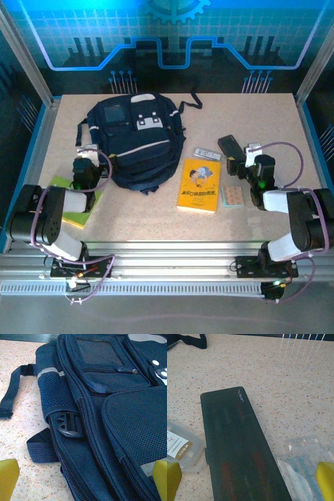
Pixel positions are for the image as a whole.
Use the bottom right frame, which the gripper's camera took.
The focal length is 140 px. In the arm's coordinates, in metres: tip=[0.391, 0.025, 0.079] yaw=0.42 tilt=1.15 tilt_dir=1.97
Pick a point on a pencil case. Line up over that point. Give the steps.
Pencil case: pixel (241, 452)
Where the gripper would land: (245, 487)
Offset right in the image ~ -0.004 m
Offset up in the image ~ 0.037 m
Image right, in the arm's axes = (cos(yaw), sin(yaw)) = (cos(0.42), sin(0.42)) = (0.913, 0.408)
Image up, in the arm's axes = (-sin(yaw), cos(yaw)) = (-0.408, 0.913)
Move = offset right * image right + offset up * image up = -0.004 * (0.913, 0.408) + 0.037 * (-0.408, 0.913) = (-0.019, 0.032) m
Goal = tip + move = (0.391, 0.025) + (-0.019, 0.032) = (0.372, 0.057) m
Distance to move = sqrt((-0.019)**2 + 0.032**2) = 0.037 m
Already lined up (within 0.02 m)? 0.037 >= 0.02, so no
